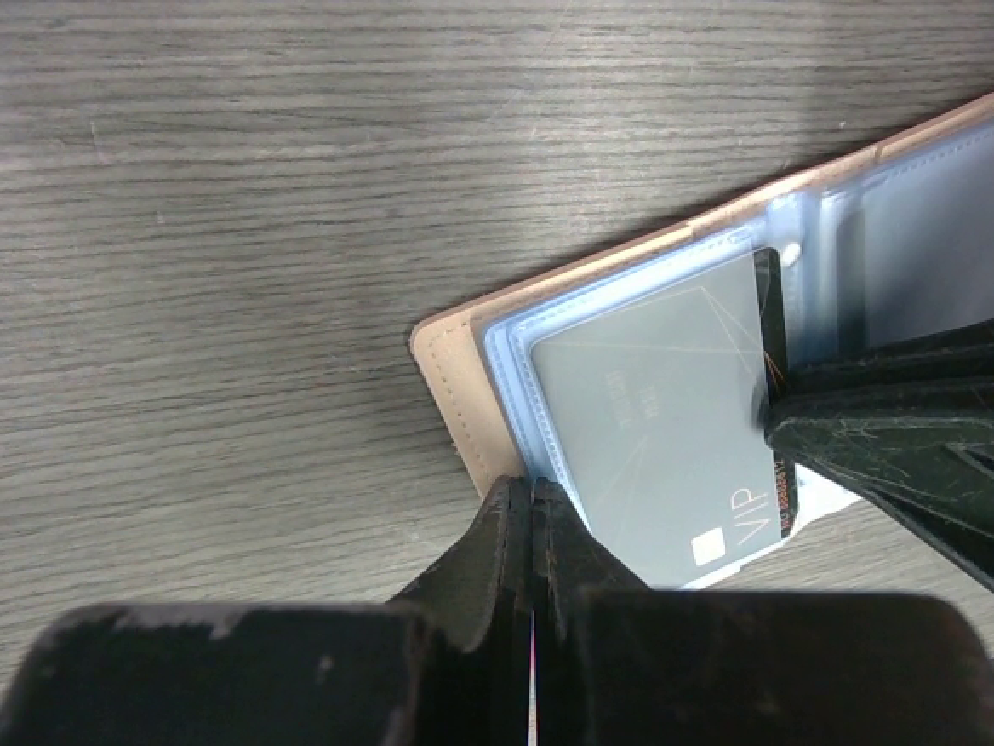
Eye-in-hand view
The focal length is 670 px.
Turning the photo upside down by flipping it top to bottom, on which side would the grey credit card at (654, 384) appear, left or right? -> right
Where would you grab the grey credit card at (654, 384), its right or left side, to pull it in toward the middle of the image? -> left
